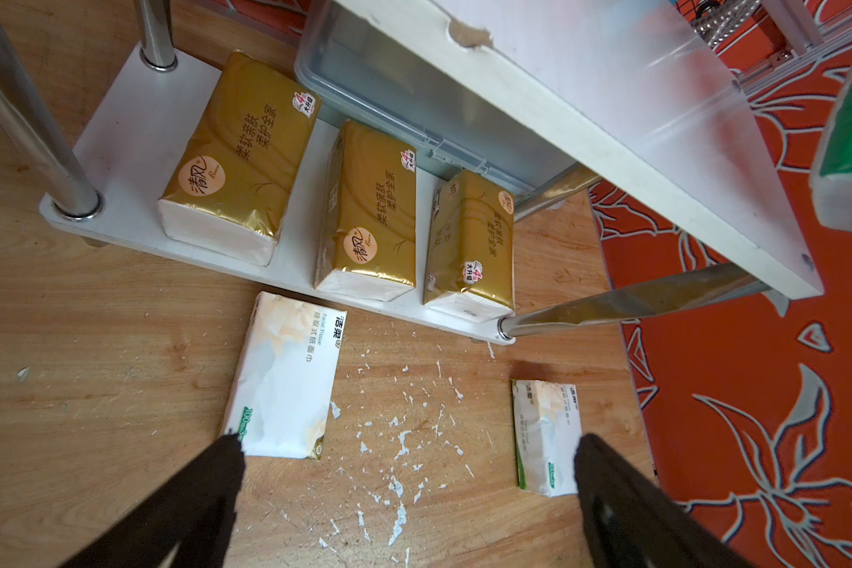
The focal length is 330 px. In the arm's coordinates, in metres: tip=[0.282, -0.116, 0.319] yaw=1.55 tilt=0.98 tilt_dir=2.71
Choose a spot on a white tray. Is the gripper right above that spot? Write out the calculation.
White tray: pixel (135, 136)
Where the gripper would land: (260, 423)
Offset right in the image ≈ -0.142 m
Offset up in the image ≈ 0.223 m
Image right, in the arm's axes = (cos(yaw), sin(yaw)) = (cos(1.55), sin(1.55)) = (0.021, 1.000)
Image up, in the arm's axes = (-sin(yaw), cos(yaw)) = (-1.000, 0.021)
Move = offset right * image right + offset up * image up = -0.142 * (0.021, 1.000) + 0.223 * (-1.000, 0.021) = (-0.226, -0.137) m
Goal = tip + move = (0.282, -0.116) + (-0.226, -0.137) = (0.056, -0.253) m
Length of the move = sqrt((-0.226)^2 + (-0.137)^2) = 0.264 m
Lined up (within 0.02 m)? 0.264 >= 0.02, so no
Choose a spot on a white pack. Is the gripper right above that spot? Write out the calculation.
White pack: pixel (546, 403)
Where the gripper would land: (260, 423)
Offset right in the image ≈ 0.373 m
Offset up in the image ≈ 0.017 m
Image right, in the arm's axes = (cos(yaw), sin(yaw)) = (cos(1.55), sin(1.55)) = (0.021, 1.000)
Image up, in the arm's axes = (-sin(yaw), cos(yaw)) = (-1.000, 0.021)
Move = offset right * image right + offset up * image up = 0.373 * (0.021, 1.000) + 0.017 * (-1.000, 0.021) = (-0.009, 0.373) m
Goal = tip + move = (0.282, -0.116) + (-0.009, 0.373) = (0.273, 0.257) m
Length of the move = sqrt((-0.009)^2 + 0.373^2) = 0.373 m
Lined up (within 0.02 m)? 0.373 >= 0.02, so no
